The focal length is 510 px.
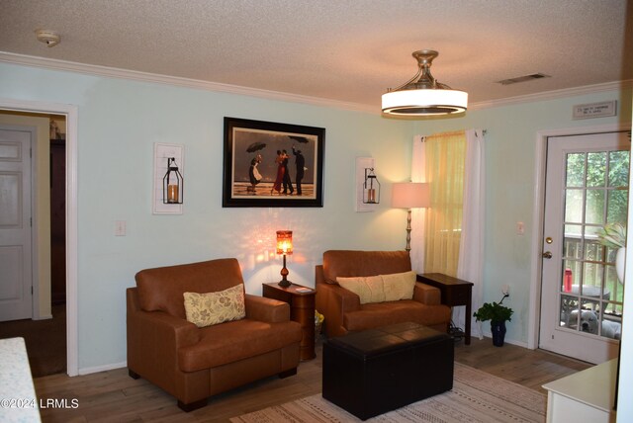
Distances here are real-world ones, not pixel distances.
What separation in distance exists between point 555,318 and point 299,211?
2598 mm

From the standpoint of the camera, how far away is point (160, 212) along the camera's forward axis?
13.9 ft

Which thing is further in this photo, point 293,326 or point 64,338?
point 64,338

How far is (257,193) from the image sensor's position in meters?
4.77

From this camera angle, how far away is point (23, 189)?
539 cm

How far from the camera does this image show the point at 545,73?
12.7ft

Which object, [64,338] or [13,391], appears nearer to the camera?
[13,391]

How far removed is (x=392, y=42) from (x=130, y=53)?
177 centimetres

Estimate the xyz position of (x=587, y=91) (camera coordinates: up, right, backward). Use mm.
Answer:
(1017, 2298, -4328)

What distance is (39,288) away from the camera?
216 inches

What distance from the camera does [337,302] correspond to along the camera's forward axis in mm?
4559

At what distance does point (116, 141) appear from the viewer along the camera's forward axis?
159 inches

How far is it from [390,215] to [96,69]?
3327 millimetres

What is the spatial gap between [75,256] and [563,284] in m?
4.16

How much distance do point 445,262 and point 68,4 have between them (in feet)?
13.9

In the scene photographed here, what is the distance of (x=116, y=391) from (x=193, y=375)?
30.1 inches

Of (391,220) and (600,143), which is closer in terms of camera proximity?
(600,143)

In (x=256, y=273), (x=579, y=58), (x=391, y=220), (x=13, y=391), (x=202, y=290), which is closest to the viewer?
(x=13, y=391)

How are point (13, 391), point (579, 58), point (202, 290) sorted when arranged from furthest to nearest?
point (202, 290)
point (579, 58)
point (13, 391)

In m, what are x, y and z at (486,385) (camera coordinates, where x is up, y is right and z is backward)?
(-1.34, 1.30, -3.92)

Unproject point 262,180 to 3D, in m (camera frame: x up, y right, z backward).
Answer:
(0.29, -0.51, -4.80)

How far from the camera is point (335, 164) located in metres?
5.30

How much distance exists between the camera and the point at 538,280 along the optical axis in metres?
4.78
